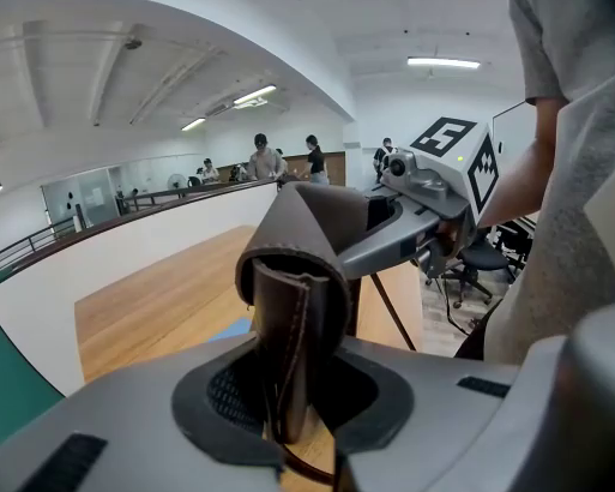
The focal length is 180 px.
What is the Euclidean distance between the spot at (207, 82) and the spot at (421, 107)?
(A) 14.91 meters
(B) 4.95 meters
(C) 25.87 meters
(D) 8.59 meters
B
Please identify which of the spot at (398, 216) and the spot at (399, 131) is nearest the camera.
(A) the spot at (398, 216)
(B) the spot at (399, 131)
A
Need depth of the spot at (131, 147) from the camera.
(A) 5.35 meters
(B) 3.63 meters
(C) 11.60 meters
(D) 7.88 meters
B
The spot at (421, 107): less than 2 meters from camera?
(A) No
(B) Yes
A
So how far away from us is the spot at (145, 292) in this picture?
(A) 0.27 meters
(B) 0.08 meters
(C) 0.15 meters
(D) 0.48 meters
D
